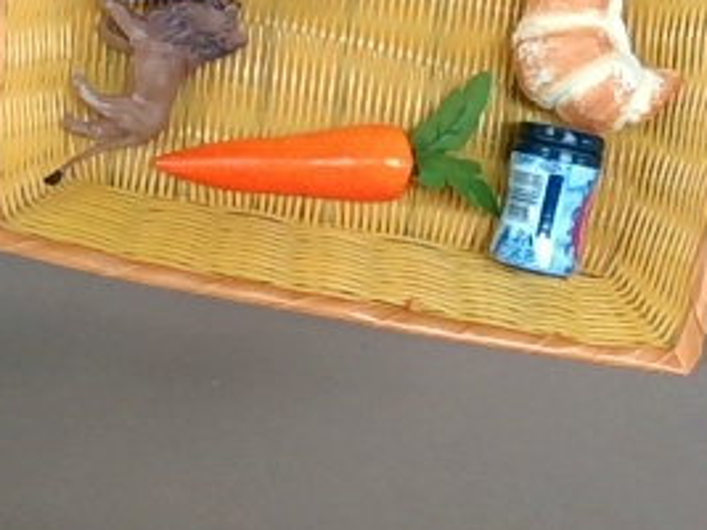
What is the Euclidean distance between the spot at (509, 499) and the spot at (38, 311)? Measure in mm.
Looks like 297 mm.
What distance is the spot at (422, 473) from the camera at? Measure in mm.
It's roughly 611 mm from the lens.
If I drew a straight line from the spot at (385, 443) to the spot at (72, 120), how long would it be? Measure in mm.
approx 256 mm
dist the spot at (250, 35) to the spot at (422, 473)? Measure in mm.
I'd say 272 mm.
